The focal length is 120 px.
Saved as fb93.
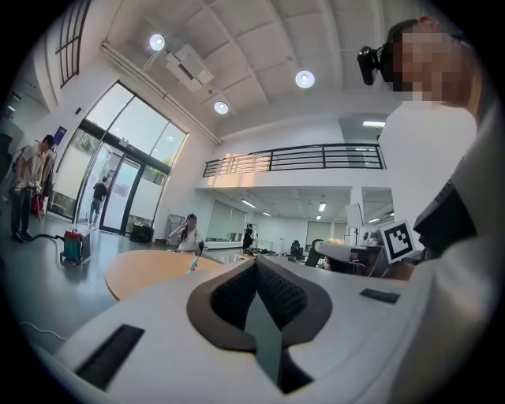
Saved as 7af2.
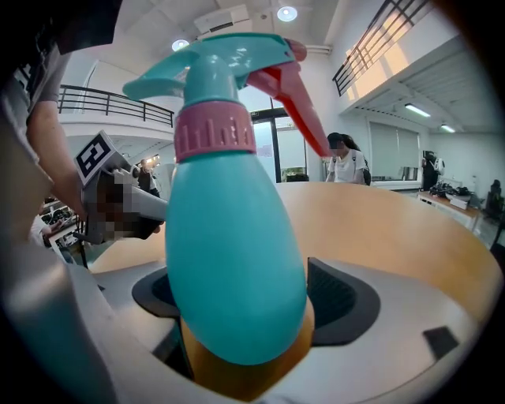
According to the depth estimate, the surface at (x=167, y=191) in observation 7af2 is 4.0 m from the camera.
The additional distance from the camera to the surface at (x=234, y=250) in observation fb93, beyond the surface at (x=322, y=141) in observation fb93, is 3.5 m.
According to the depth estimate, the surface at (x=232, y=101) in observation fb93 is 3.9 m from the camera.
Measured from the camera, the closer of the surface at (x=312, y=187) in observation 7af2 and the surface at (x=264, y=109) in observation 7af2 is the surface at (x=312, y=187) in observation 7af2.
